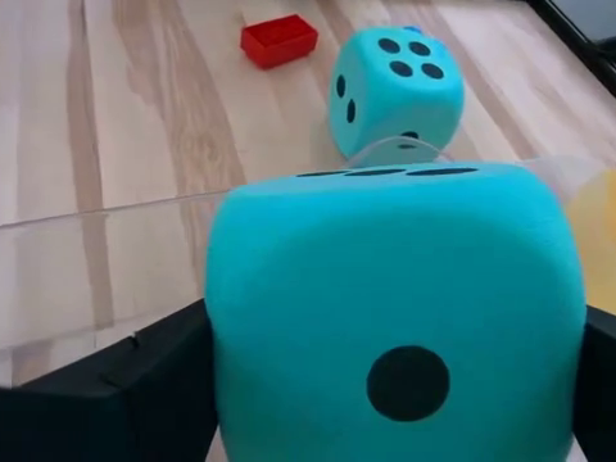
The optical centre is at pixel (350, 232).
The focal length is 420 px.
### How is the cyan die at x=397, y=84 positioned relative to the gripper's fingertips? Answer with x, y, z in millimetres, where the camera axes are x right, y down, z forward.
20, -117, 169

